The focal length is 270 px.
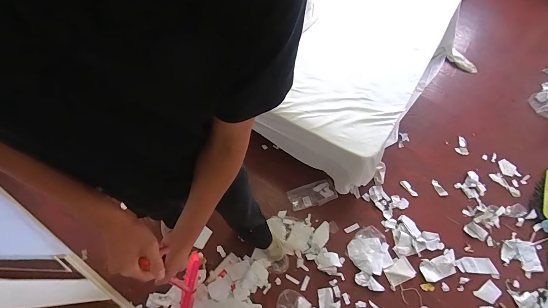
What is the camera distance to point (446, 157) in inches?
69.30

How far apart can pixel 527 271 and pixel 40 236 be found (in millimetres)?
2499

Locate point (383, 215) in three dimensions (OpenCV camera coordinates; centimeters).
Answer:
(62.8, 35.6, 156.5)

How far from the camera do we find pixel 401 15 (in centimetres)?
173.5

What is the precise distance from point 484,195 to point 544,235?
1.148 feet

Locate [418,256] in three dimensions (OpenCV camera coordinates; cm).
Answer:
(78.4, 55.5, 147.5)

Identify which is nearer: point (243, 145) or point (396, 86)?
point (243, 145)

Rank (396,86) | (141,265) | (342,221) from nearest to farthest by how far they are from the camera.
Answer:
(141,265), (396,86), (342,221)

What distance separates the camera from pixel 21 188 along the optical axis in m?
1.55

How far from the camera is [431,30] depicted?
62.74 inches

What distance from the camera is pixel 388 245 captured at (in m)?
1.47

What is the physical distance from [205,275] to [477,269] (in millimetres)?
1421

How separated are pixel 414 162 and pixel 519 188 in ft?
2.00

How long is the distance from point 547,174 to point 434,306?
42.80 inches

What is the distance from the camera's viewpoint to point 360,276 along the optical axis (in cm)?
141.7

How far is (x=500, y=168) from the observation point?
66.95 inches

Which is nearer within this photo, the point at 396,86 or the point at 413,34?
the point at 396,86

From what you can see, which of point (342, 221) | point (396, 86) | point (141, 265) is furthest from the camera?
point (342, 221)

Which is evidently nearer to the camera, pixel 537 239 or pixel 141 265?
pixel 141 265

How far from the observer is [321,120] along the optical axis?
130.9 centimetres

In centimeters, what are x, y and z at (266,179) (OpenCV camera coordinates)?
(-4.4, 15.3, 163.5)

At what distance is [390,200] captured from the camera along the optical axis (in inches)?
62.94

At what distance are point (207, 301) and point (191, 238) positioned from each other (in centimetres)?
89.3
